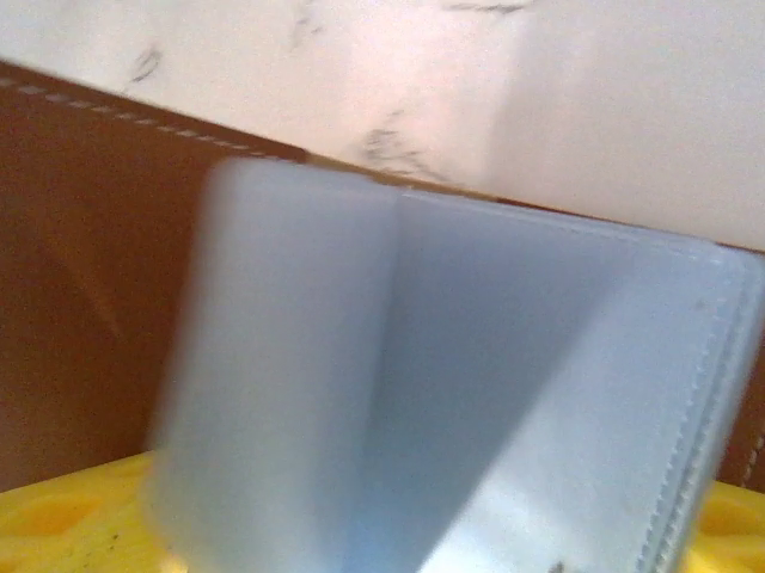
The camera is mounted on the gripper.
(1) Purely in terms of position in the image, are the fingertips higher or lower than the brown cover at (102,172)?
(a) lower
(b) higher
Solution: a
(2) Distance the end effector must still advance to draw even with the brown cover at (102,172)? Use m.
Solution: 0.010 meters
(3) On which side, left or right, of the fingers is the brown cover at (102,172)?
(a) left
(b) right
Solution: a
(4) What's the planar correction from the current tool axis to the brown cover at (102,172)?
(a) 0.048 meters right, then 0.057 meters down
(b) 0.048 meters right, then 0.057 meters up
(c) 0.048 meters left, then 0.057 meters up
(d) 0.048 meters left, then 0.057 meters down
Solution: c
